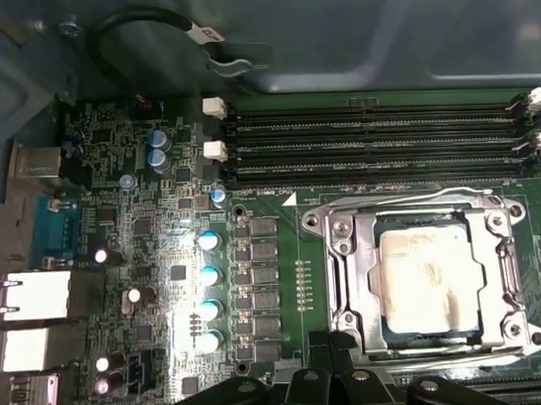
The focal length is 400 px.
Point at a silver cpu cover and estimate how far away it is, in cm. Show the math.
Position in the image: (353, 276)
Edge pixels: (328, 290), (517, 272)
Size in pixels = sqrt((517 - 328)**2 + (290 - 272)**2) = 190 px
True size ~ 8.2 cm
Distance = focal length * true size / size in pixels = 400 * 8.2 / 190 = 17.3 cm
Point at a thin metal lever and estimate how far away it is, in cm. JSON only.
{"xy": [424, 196], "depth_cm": 17.9}
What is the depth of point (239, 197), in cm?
17.8
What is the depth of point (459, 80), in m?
0.189
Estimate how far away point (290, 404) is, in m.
0.096
